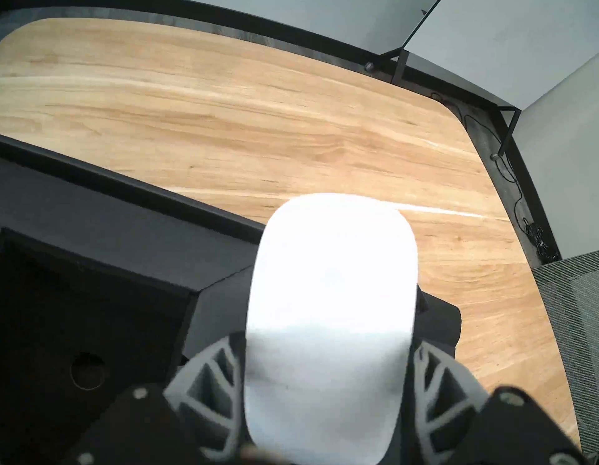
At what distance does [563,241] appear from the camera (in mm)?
1848

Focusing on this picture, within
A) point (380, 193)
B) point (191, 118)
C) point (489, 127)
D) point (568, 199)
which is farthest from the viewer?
point (489, 127)

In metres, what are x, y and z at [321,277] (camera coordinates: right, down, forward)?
(0.007, 0.015, 0.100)

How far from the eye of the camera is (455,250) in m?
0.497

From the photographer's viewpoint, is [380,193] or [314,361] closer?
[314,361]

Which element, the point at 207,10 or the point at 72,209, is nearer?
the point at 72,209

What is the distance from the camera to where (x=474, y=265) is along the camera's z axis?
500 millimetres

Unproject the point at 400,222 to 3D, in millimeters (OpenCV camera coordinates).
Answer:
(35, -4, 102)

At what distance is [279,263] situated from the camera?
0.341 feet

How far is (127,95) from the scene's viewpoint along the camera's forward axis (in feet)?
1.266

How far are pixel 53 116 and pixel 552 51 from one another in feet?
7.880

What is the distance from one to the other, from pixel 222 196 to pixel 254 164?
69 mm

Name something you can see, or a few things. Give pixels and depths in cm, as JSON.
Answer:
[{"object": "mouse", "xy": [330, 321], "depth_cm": 9.8}]

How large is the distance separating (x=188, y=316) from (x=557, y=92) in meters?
2.734

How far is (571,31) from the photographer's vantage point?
1366mm

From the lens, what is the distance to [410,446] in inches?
2.59

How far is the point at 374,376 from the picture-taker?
0.095 meters

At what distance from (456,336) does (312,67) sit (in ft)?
1.700
